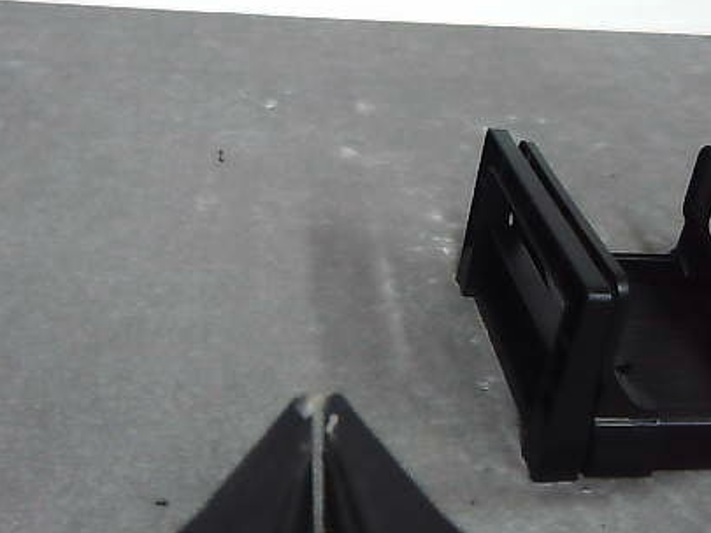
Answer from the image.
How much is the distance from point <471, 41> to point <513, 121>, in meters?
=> 0.169 meters
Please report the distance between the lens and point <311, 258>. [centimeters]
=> 38.6 centimeters
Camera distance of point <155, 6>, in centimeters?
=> 69.5 centimeters
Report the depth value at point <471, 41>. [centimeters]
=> 68.9 centimeters
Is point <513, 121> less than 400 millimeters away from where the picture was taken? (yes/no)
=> no
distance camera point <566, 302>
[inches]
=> 10.0 inches
